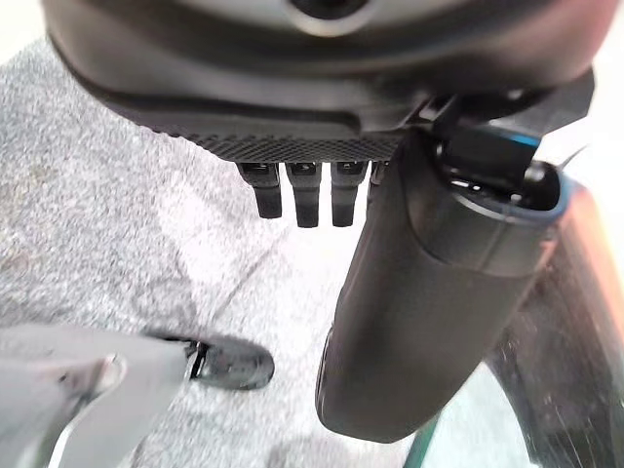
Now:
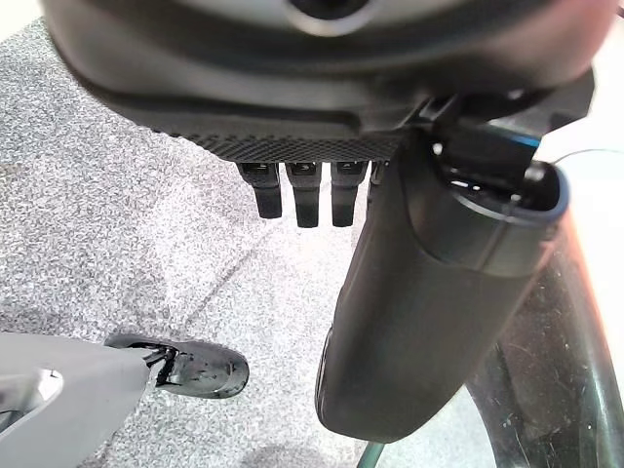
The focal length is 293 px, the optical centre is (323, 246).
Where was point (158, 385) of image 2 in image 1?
[191, 378]
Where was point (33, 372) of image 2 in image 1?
[99, 357]
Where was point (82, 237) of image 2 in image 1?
[111, 236]
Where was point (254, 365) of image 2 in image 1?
[279, 359]
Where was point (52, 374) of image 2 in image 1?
[115, 359]
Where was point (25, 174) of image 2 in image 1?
[55, 176]
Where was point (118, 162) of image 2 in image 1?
[142, 163]
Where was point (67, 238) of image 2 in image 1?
[98, 238]
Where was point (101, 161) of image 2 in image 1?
[126, 162]
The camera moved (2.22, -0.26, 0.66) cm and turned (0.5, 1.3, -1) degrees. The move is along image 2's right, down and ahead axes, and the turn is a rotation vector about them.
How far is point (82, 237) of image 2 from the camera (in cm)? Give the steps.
Match in image 1: (111, 236)
Lens distortion: small
Without the rotation = (111, 236) rotated by (-0.5, -1.3, 1) degrees = (101, 235)
Parallax in x = 101 - 82 = 19 px
Pixels from centre = 101 - 323 = -222 px
Depth = (focal length * move right - pixels from centre * move ahead) / parallax = (293 * 2.22 - (-222) * 0.66) / 19 = (650.46 - (-146.52)) / 19 = 796.98 / 19 = 41.9 cm
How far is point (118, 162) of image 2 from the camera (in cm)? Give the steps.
Match in image 1: (142, 163)
Lens distortion: small
Without the rotation = (142, 163) rotated by (-0.5, -1.3, 1) degrees = (135, 161)
Parallax in x = 135 - 118 = 17 px
Pixels from centre = 135 - 323 = -188 px
Depth = (focal length * move right - pixels from centre * move ahead) / parallax = (293 * 2.22 - (-188) * 0.66) / 17 = (650.46 - (-124.08)) / 17 = 774.54 / 17 = 45.6 cm
